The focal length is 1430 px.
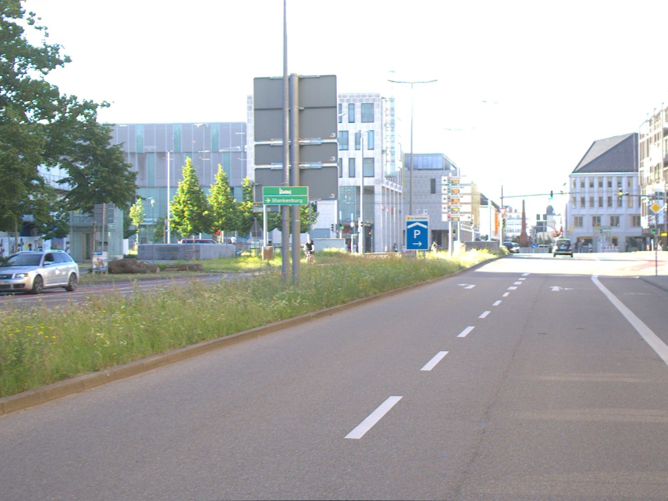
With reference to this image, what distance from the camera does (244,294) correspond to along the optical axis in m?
27.1

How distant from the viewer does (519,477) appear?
367 inches

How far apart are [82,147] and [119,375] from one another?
5516 centimetres

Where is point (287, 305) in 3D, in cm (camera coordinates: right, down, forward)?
(-82, 96, 2510)

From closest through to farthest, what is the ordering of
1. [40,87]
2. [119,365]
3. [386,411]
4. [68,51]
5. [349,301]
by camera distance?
[386,411] → [119,365] → [349,301] → [40,87] → [68,51]

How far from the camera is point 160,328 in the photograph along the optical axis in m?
17.5

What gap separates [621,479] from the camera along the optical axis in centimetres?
930

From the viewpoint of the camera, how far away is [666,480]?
9334 millimetres

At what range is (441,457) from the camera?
10.0 metres

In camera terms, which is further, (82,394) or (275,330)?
(275,330)

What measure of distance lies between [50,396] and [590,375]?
6668 millimetres

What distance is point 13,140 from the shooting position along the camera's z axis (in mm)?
57918

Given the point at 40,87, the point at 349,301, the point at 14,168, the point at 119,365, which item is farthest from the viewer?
the point at 40,87

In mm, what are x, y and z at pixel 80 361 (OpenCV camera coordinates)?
(-2569, 1120, 14469)

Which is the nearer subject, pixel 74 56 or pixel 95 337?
pixel 95 337

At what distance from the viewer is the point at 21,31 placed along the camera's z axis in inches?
2689

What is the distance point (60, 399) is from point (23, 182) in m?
47.3

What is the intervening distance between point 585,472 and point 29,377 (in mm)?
5365

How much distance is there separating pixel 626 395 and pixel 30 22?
57634 millimetres

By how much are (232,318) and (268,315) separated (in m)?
2.53

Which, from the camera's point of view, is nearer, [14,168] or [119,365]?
[119,365]

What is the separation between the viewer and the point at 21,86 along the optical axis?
65.0 metres

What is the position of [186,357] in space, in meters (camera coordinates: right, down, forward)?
(-1.75, 1.26, 16.97)
